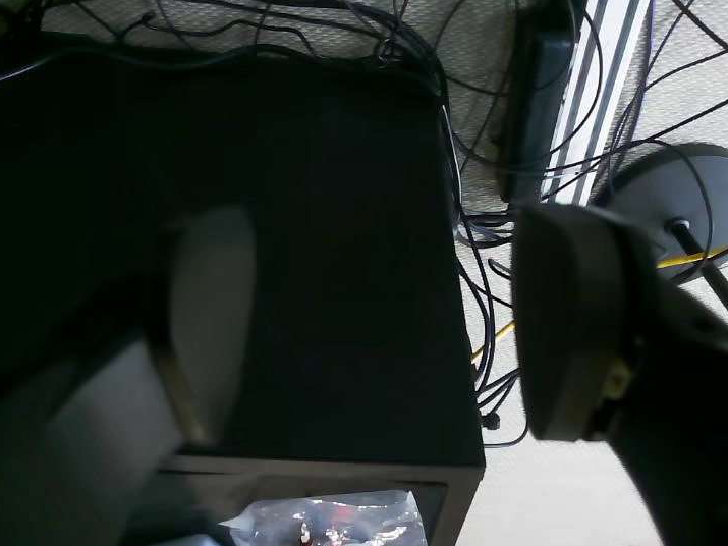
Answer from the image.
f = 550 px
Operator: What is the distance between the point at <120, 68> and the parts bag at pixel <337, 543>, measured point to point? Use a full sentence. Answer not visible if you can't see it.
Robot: The Euclidean distance from the point at <120, 68> to the parts bag at pixel <337, 543> measures 45.1cm.
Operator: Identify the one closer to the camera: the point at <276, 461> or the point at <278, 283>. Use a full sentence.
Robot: Of the point at <276, 461> and the point at <278, 283>, nearest the camera position is the point at <276, 461>.
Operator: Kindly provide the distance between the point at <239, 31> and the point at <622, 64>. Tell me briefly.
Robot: Straight-line distance, the point at <239, 31> to the point at <622, 64>: 39.0cm.
